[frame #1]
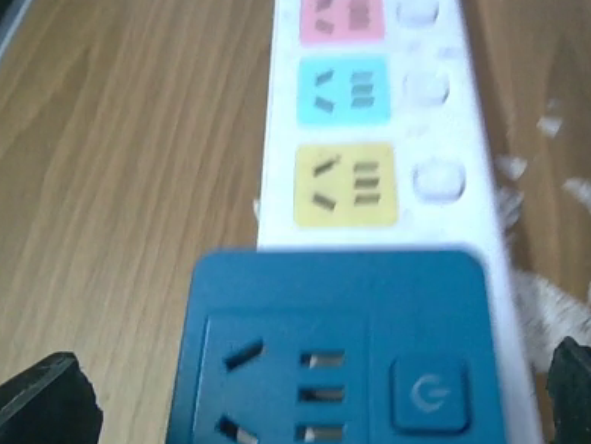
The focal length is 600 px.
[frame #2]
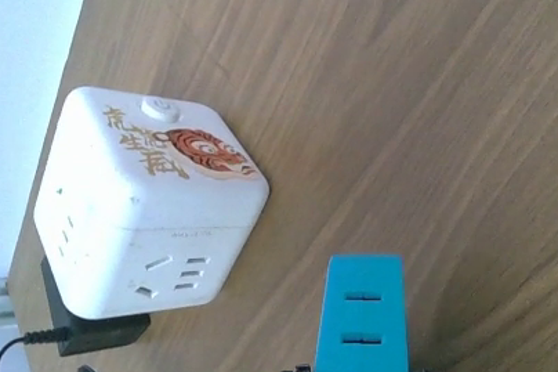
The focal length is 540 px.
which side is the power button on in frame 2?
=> left
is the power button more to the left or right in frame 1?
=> right
